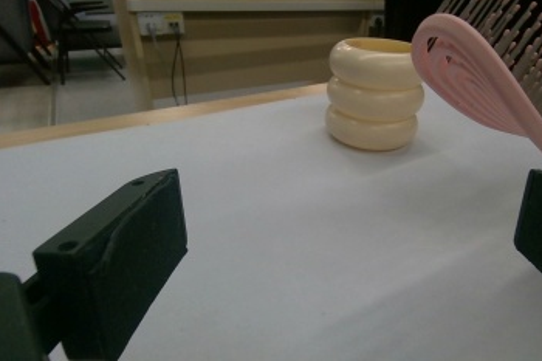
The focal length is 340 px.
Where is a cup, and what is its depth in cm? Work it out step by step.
Location: (373, 95)
Opposite edges: (327, 92), (423, 97)
Size in the image = √((423 - 327)² + (97 - 92)²) = 96 px
Physical size ≈ 9.8 cm
Depth = focal length · physical size / size in the image = 340 · 9.8 / 96 = 34.7 cm
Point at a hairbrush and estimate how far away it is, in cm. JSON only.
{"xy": [513, 89], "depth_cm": 12.0}
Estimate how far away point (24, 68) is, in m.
3.027
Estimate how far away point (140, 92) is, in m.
1.560
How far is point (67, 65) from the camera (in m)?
3.003
